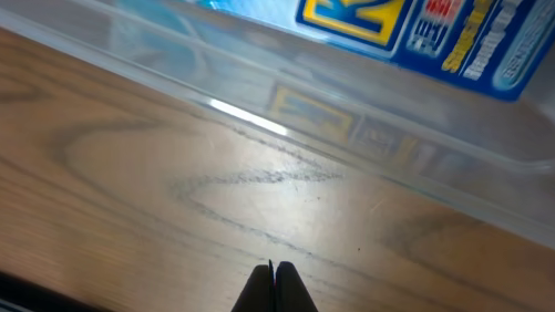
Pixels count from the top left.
<question>I'm trying to figure out if the spot at (507, 104) or the spot at (137, 30) is closer to the camera. Which?
[A] the spot at (507, 104)
[B] the spot at (137, 30)</question>
<answer>[A] the spot at (507, 104)</answer>
<question>whats closer to the camera the spot at (48, 299) or the spot at (538, 185)
[A] the spot at (538, 185)
[B] the spot at (48, 299)</question>
<answer>[A] the spot at (538, 185)</answer>
<question>In this photo, does the spot at (174, 56) lie less than 0.12 m from the point the shot was taken from?
[A] No
[B] Yes</question>
<answer>[A] No</answer>
<question>How far is the spot at (308, 114) from where the picture was taken?
[A] 0.193 m
[B] 0.116 m</question>
<answer>[A] 0.193 m</answer>
<question>Please compute the straight-line distance between the spot at (174, 56) and the spot at (48, 299).
[A] 0.193 m
[B] 0.283 m
[C] 0.132 m</question>
<answer>[B] 0.283 m</answer>
<question>Distance of the spot at (284, 29) from the lens?
[A] 0.146 m
[B] 0.035 m
[C] 0.071 m</question>
<answer>[A] 0.146 m</answer>
<question>How much is the distance from the spot at (507, 104) to the spot at (284, 29)?
[A] 0.110 m
[B] 0.064 m
[C] 0.037 m</question>
<answer>[A] 0.110 m</answer>
<question>Work out how far the spot at (308, 114) is from the spot at (137, 30).
[A] 0.054 m
[B] 0.104 m</question>
<answer>[B] 0.104 m</answer>
